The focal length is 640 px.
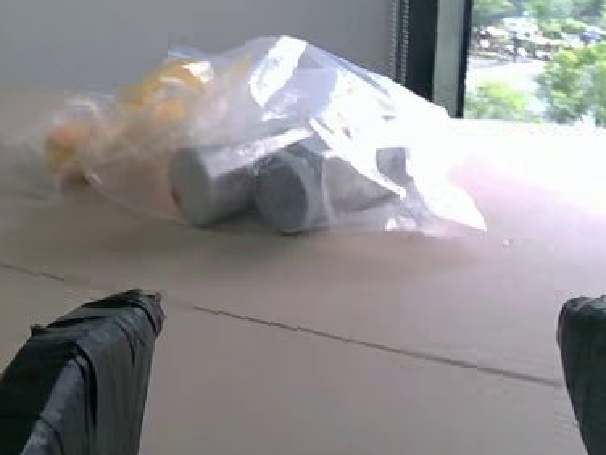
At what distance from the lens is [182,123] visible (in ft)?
1.367

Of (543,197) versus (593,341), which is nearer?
(593,341)

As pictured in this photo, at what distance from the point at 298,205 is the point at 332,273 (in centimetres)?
5.9

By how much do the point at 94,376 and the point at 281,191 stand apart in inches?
12.46

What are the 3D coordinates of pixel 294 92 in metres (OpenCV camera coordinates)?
(-0.007, -0.097, 0.464)

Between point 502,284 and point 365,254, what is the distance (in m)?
0.077

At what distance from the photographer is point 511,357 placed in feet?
0.874

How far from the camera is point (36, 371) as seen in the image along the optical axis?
67 mm

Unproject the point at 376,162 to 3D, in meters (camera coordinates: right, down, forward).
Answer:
(0.045, -0.041, 0.402)

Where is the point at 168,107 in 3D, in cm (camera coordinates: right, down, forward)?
(-8.9, -7.9, 42.4)

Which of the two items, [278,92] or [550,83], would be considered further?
[550,83]

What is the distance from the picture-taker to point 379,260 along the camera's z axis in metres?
0.351

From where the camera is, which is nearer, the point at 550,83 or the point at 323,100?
the point at 323,100

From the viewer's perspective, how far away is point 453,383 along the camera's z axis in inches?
9.96

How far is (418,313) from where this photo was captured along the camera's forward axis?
11.83 inches

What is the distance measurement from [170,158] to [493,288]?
212mm

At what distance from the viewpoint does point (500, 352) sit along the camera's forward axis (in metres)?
0.270

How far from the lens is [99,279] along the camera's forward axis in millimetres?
347

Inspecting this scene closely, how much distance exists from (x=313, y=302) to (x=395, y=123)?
0.172 meters

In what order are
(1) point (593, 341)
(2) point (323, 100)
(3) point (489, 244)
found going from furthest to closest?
(2) point (323, 100), (3) point (489, 244), (1) point (593, 341)

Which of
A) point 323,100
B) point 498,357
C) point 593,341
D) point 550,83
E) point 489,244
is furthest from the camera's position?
point 550,83

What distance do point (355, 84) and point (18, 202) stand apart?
262mm

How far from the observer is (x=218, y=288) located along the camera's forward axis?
0.334m
